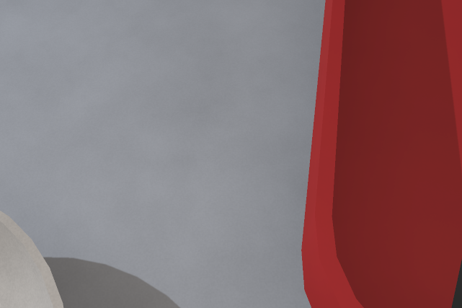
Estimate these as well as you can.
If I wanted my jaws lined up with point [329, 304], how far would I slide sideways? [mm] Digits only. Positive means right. +38
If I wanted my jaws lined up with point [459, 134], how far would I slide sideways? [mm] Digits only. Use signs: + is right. +112
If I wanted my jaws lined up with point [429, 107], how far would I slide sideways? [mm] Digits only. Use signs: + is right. +104
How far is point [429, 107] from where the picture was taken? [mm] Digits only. 220
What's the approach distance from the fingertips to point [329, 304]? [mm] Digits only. 37
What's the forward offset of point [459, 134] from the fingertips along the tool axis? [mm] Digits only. 109
